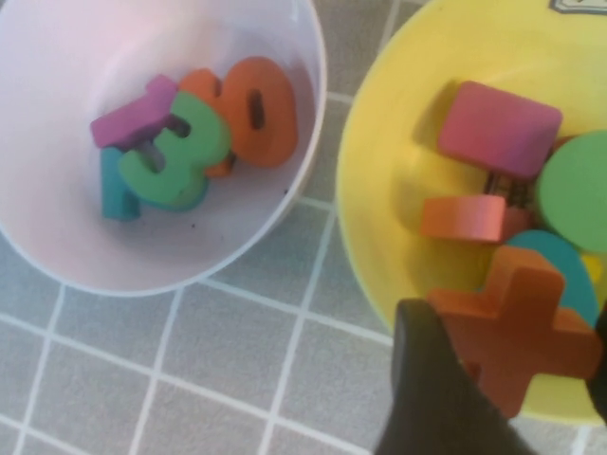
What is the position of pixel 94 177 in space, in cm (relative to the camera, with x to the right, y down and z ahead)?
(-7.8, -2.2, 22.5)

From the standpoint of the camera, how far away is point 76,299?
0.230 m

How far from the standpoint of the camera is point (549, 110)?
0.174m

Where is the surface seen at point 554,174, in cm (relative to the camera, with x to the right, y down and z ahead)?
(7.3, -1.7, 16.3)

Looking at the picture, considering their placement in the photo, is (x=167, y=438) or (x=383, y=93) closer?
(x=383, y=93)

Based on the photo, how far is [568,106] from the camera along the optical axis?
184 millimetres

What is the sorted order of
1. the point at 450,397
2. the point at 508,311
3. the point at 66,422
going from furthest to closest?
the point at 66,422
the point at 508,311
the point at 450,397

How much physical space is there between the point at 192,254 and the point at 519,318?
0.126m

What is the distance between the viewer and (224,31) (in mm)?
219

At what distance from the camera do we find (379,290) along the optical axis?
15.9 cm

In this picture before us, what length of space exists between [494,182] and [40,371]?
187 mm

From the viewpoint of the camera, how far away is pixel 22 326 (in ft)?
0.773

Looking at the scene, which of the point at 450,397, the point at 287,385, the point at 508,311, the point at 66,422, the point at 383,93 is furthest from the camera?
the point at 66,422

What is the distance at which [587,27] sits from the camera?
0.559ft

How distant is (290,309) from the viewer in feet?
0.676

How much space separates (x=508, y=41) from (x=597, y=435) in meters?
0.125

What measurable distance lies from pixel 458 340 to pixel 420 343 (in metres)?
0.027

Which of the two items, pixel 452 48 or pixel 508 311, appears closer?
pixel 508 311

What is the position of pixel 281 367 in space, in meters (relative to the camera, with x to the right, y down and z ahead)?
(-0.005, 0.048, 0.206)

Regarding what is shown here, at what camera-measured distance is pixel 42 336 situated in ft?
0.763

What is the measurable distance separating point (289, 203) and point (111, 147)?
0.082m

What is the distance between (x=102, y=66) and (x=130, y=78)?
0.038ft

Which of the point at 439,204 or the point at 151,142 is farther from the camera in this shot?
the point at 151,142
